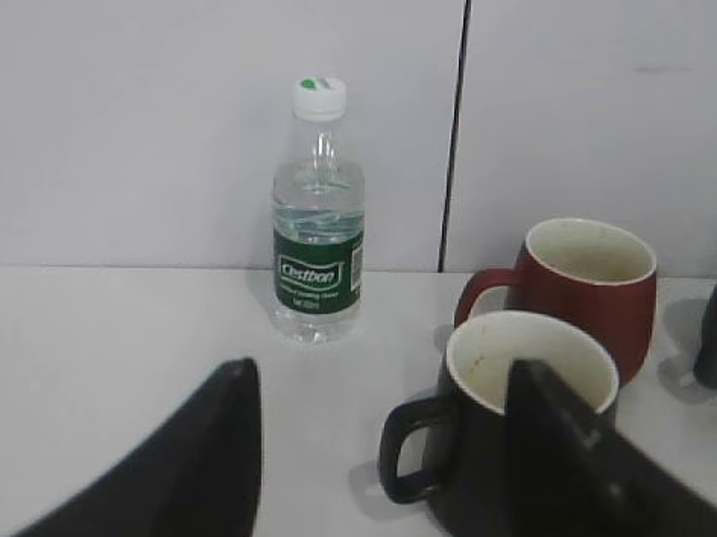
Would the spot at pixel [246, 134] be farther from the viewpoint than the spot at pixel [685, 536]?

yes

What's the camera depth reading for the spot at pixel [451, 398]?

35.7 centimetres

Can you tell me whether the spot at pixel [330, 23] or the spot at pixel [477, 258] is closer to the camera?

the spot at pixel [330, 23]

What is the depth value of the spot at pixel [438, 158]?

54.4 centimetres

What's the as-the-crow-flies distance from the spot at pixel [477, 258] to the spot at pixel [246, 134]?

20.5 centimetres

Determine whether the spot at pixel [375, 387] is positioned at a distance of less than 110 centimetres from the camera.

yes

